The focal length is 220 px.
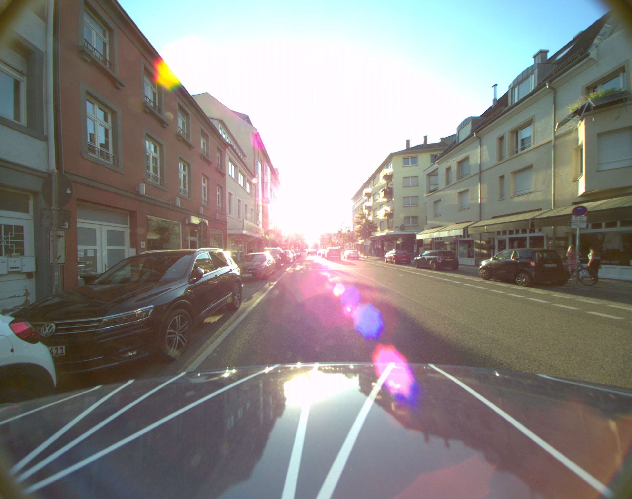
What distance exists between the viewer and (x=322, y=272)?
15.2 meters

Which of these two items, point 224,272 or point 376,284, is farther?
point 376,284

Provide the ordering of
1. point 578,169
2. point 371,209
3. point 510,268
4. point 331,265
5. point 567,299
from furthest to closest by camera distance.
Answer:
point 371,209
point 331,265
point 578,169
point 510,268
point 567,299

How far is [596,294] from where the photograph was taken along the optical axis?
25.6 ft

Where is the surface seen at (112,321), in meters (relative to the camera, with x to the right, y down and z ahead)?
(-2.39, 0.81, 2.59)

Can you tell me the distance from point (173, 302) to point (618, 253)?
20159mm

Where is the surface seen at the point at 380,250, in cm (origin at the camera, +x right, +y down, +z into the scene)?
(1208, -24, 4229)

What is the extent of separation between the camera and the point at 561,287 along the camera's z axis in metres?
8.90

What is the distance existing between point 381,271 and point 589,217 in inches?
378

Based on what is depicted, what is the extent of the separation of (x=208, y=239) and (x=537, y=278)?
1676cm

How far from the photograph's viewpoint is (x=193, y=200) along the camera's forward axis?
12.7 meters

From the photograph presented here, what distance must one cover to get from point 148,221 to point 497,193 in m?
21.3

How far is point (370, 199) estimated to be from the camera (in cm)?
4851

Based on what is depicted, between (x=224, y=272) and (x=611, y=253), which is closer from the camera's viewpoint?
(x=224, y=272)

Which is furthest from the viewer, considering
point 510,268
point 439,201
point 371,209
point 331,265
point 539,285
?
point 371,209

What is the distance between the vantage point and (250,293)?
8.86 meters

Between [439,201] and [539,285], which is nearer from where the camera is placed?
[539,285]

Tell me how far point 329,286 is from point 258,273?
3.91 meters

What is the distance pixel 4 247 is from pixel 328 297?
7.94 meters

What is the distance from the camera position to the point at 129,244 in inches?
329

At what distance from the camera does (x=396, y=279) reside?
11460 millimetres

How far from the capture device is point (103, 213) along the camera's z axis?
24.4 feet

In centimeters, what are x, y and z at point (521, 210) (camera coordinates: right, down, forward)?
(1284, -261, 1397)
